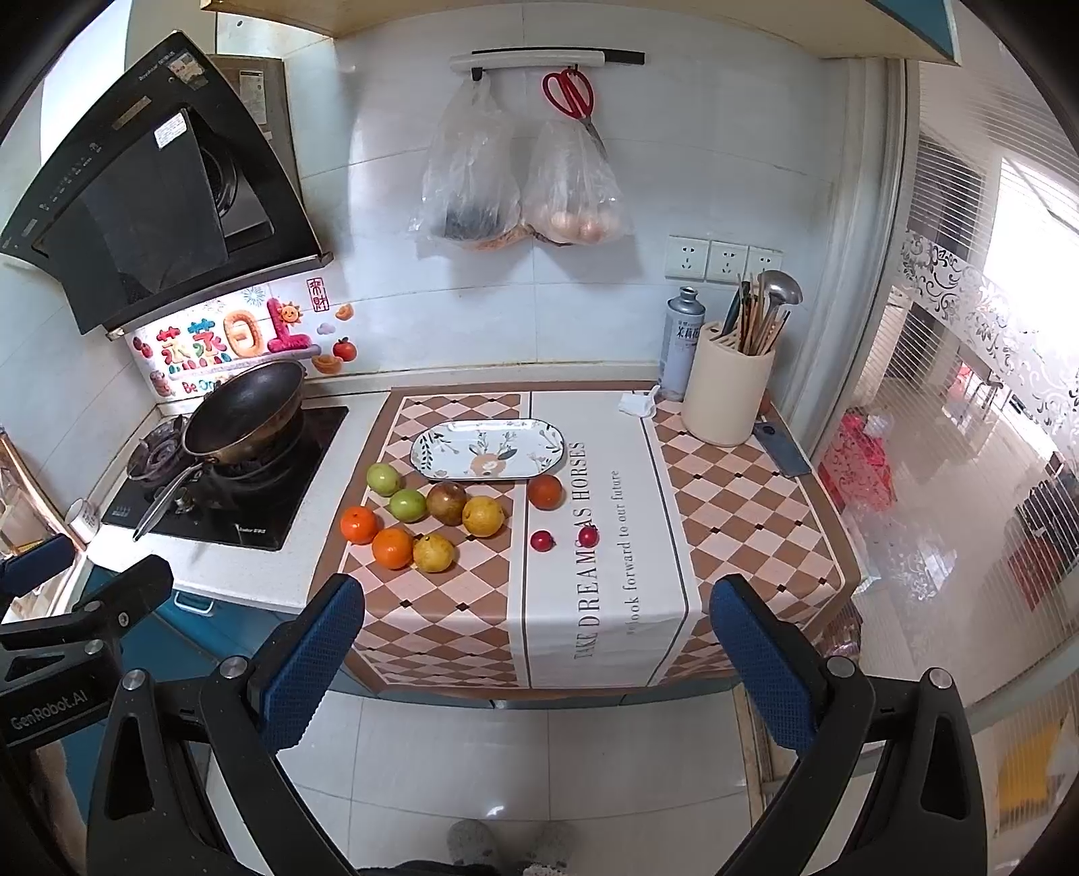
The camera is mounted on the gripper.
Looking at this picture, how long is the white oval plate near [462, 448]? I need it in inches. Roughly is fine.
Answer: 11 inches
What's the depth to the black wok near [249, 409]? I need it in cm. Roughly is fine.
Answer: 77 centimetres
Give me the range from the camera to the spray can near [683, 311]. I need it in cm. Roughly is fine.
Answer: 73 centimetres
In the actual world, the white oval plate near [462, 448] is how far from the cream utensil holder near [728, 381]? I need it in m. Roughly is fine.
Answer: 0.49 metres
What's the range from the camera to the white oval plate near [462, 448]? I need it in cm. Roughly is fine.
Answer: 76 centimetres
